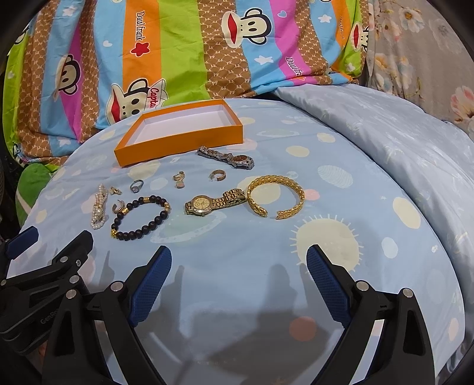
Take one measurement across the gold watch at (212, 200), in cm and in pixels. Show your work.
Real size ~ 6.1 cm
Edges: (185, 210), (243, 191)
Apparent size = sqrt((243 - 185)**2 + (210 - 191)**2) = 61 px
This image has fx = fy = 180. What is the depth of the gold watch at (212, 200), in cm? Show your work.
Depth = focal length * real size / apparent size = 180 * 6.1 / 61 = 18.0 cm
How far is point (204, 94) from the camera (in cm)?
48.3
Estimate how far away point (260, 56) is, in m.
0.497
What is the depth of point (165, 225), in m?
0.167
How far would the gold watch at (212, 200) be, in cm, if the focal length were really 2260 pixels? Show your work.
Depth = focal length * real size / apparent size = 2260 * 6.1 / 61 = 226.0 cm
